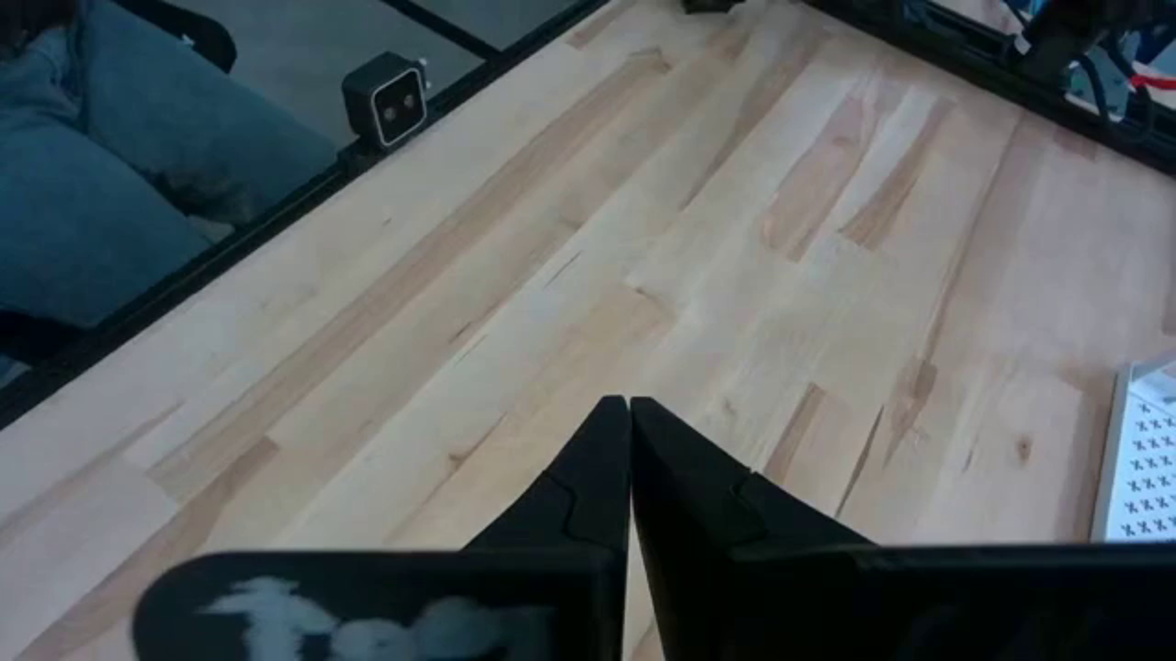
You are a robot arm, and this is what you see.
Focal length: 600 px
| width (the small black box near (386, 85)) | 0.052 m |
